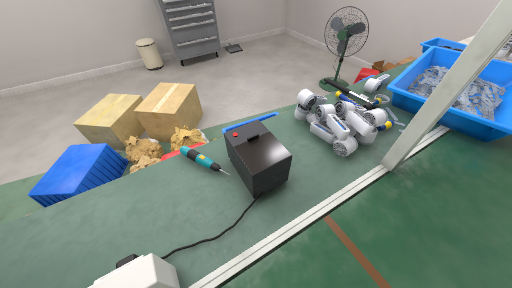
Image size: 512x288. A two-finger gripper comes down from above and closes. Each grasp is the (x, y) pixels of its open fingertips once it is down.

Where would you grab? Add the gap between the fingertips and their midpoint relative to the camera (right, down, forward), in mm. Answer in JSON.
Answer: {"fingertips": [[189, 165], [208, 156]], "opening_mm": 70, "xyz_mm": [-195, 59, 649]}

